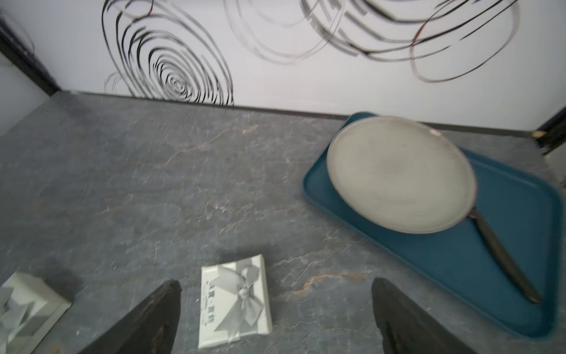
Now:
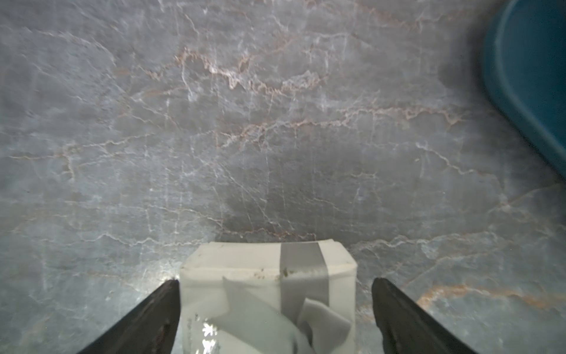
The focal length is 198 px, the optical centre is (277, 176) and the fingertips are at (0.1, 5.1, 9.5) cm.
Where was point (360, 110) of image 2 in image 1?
[268, 212]
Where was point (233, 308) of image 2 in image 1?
[220, 275]
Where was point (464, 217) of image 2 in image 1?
[314, 244]
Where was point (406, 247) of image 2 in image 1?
[294, 261]
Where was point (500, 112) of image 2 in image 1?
[315, 206]
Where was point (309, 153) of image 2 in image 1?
[252, 230]
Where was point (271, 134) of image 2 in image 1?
[237, 225]
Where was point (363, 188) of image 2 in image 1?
[273, 239]
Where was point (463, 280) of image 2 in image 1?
[321, 272]
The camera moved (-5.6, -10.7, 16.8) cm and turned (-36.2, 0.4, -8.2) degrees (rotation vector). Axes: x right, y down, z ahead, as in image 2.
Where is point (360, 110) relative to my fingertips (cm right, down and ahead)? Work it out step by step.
Same point in image 1: (268, 212)
Lens distortion: small
Corrected for the turn = (268, 212) rotated by (36.2, -0.4, 8.2) degrees = (270, 78)
Shift in x = 270 - 360 = -90 px
Pixels from centre = 270 - 277 = -7 px
Depth = (focal length * move right - pixels from centre * move ahead) / shift = (198 * (-5.6) - (-7) * 16.8) / (-90) = (-1108.8 - (-117.6)) / (-90) = -991.2 / (-90) = 11.0 cm
Right of the camera: about 4.6 cm
Down from the camera: about -3.4 cm
Offset = (right, down, depth) - fingertips = (4.6, -3.4, 11.0) - (0.1, 5.1, 9.5) = (4.5, -8.5, 1.5) cm
Between the fingers? no
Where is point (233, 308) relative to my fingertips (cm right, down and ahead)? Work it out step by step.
Same point in image 1: (220, 275)
Lens distortion: small
Corrected for the turn = (220, 275) rotated by (36.2, -0.4, 8.2) degrees = (220, 134)
Shift in y = 134 - 308 = -174 px
Pixels from centre = 134 - 176 = -42 px
Depth = (focal length * move down - pixels from centre * move ahead) / shift = (198 * (-10.7) - (-42) * 16.8) / (-174) = (-2118.6 - (-705.6)) / (-174) = -1413 / (-174) = 8.1 cm
Right of the camera: about -1.8 cm
Down from the camera: about 5.0 cm
Offset = (right, down, depth) - fingertips = (-1.8, 5.0, 8.1) - (0.1, 5.1, 9.5) = (-1.9, -0.1, -1.4) cm
Between the fingers? yes
